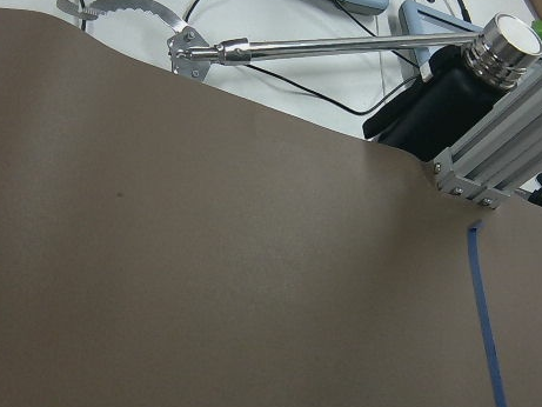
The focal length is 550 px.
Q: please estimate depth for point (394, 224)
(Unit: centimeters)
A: It's 42.1cm away.
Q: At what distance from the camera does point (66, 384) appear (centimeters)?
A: Its depth is about 27.3cm.
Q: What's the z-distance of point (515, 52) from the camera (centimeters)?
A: It's about 40.5cm away.
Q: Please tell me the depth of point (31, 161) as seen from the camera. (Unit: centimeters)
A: Looks like 32.4cm.
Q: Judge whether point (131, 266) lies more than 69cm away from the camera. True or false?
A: false
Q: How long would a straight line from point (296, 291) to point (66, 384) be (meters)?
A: Best guess: 0.143m.
